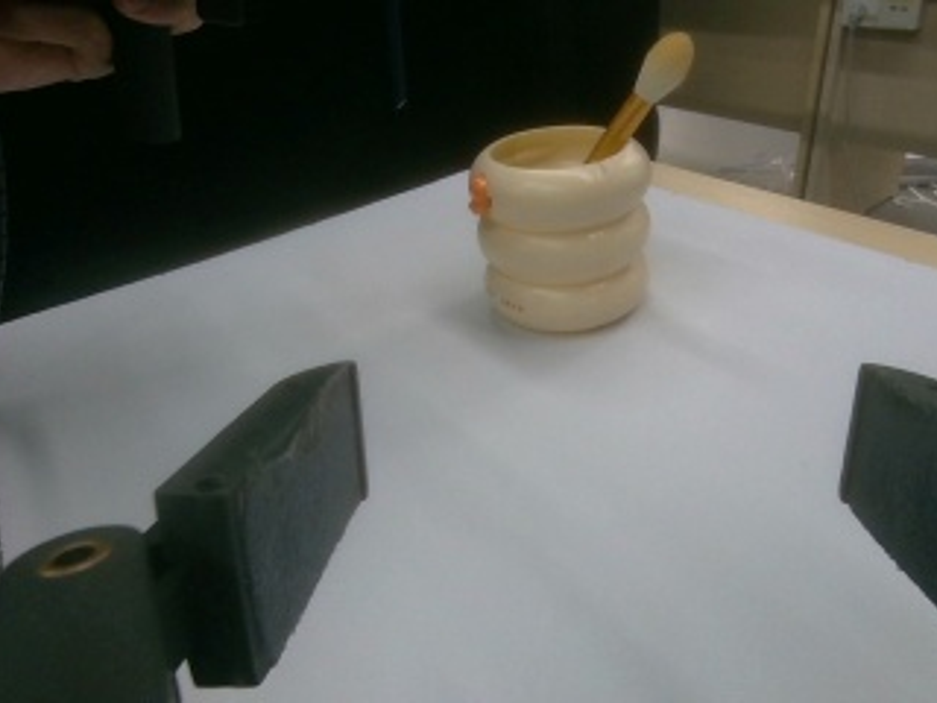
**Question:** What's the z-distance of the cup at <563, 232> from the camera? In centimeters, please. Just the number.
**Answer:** 33.8

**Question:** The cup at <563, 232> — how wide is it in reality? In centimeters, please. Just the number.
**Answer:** 9.6

